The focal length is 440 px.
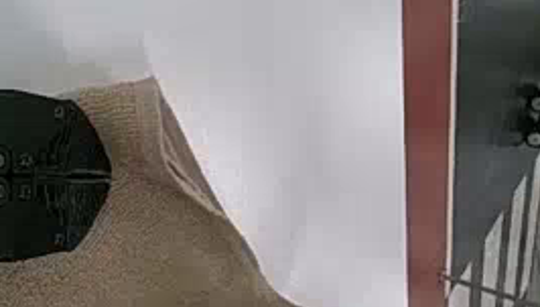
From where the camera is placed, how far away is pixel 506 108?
3.734m

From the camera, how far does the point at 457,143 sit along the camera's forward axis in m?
2.952

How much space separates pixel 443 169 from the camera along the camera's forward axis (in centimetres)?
283.0

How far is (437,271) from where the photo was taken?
3.022 meters

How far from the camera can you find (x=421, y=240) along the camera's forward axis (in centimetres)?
270.3

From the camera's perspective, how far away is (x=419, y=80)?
236.4 cm

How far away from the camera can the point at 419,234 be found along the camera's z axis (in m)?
2.670

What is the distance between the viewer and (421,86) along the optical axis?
2.390 metres
